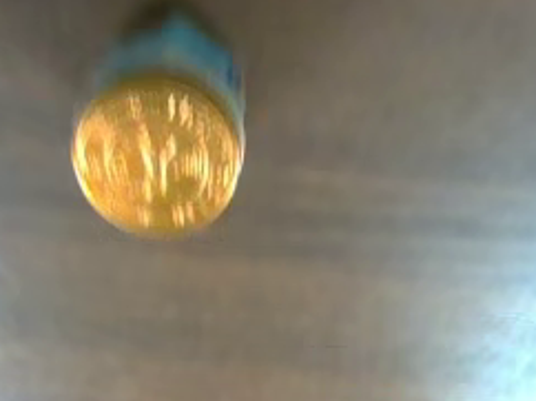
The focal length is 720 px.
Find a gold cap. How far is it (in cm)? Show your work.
Location: (158, 145)
Endpoints: (77, 135), (238, 175)
Size in pixels = sqrt((238 - 77)**2 + (175 - 135)**2) = 166 px
True size ~ 3.8 cm
Depth = focal length * true size / size in pixels = 720 * 3.8 / 166 = 16.5 cm
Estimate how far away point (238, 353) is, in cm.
26.6
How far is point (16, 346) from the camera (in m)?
0.258
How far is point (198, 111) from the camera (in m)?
0.165
